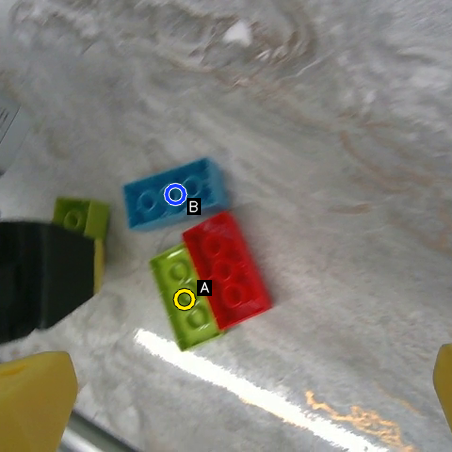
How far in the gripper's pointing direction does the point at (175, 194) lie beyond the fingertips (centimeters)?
15.7 cm.
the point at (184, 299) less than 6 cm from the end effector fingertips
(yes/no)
No.
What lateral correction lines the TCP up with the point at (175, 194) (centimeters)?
Left 5.0 cm.
